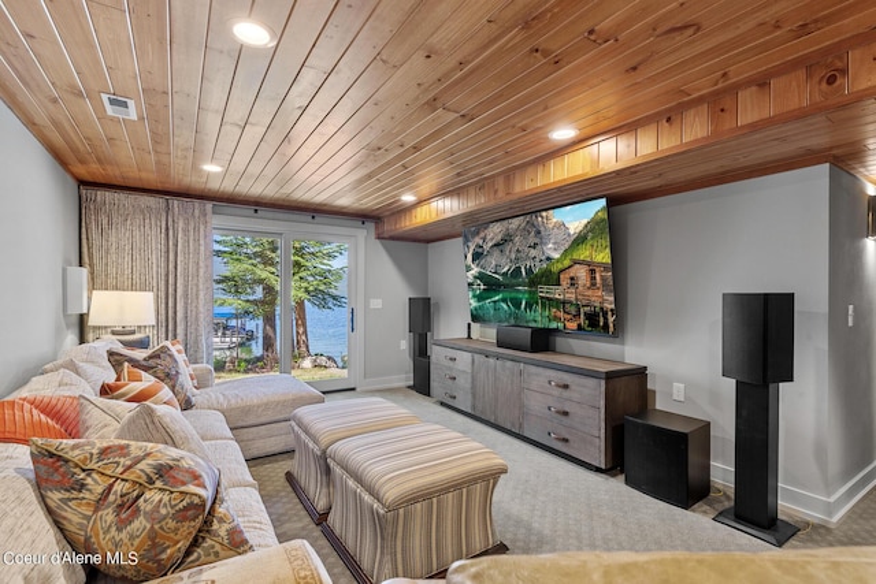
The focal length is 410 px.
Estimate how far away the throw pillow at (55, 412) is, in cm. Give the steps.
Edge pixels: (21, 400), (78, 400)
Physical size ≈ 21.5 cm
Apparent size = 78 - 21 = 57 px
Depth = focal length · physical size / apparent size = 410 · 21.5 / 57 = 154.6 cm
